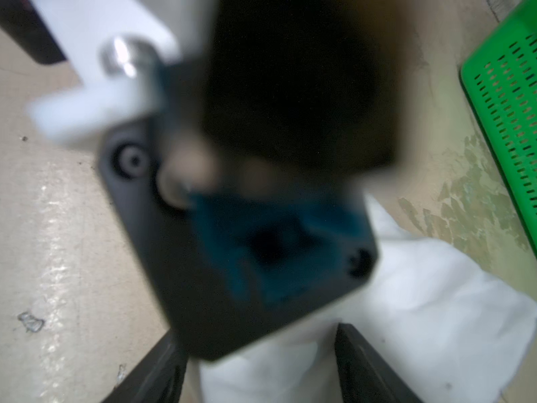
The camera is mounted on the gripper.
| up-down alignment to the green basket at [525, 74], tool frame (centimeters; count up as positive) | 9.2 |
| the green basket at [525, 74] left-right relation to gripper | right |
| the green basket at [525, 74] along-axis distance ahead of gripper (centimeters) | 18.7 |
